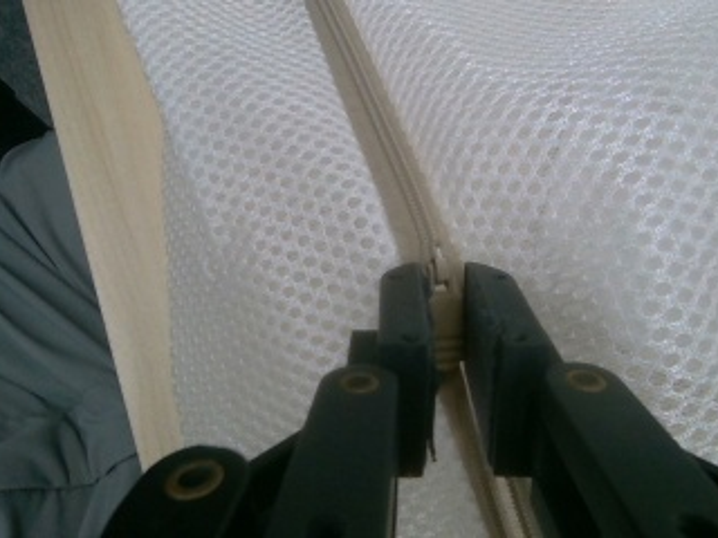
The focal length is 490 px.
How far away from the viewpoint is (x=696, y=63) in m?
0.102

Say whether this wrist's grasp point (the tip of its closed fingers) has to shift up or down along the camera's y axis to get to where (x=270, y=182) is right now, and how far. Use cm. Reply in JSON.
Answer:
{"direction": "up", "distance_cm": 2.5}

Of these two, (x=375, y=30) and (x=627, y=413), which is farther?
(x=375, y=30)

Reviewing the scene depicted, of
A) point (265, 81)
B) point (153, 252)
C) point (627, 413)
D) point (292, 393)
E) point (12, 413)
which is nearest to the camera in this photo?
point (627, 413)

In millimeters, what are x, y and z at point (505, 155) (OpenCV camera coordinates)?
(35, -27, 113)

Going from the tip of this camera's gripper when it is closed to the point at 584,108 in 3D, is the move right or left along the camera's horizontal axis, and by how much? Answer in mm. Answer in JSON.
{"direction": "right", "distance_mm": 35}

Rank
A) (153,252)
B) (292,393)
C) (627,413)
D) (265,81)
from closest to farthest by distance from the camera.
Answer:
(627,413)
(292,393)
(265,81)
(153,252)

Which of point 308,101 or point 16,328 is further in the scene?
point 16,328

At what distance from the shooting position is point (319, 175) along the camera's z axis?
0.104 metres

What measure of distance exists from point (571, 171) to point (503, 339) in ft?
0.183

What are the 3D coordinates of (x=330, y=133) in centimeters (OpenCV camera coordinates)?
(-0.6, -3.1, 11.1)

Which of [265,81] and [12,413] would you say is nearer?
[265,81]

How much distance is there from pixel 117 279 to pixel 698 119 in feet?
0.557

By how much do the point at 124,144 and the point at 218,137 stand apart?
0.258 feet

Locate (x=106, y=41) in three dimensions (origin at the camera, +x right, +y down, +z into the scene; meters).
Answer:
(-0.092, -0.083, 0.185)

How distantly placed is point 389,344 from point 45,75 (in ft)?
0.604

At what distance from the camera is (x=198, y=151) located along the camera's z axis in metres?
0.115

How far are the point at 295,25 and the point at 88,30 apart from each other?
0.316ft

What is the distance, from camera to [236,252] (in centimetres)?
10.6

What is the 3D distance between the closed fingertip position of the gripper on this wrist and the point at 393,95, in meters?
0.051

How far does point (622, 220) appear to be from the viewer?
101mm

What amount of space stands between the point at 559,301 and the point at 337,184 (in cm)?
5.0

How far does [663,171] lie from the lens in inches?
3.92

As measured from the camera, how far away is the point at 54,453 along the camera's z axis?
21.6 cm

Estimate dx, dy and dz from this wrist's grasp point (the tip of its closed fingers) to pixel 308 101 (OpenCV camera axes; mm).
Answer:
(-29, -46, 6)

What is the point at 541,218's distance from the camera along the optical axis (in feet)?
0.349

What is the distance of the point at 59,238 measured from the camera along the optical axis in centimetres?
24.6
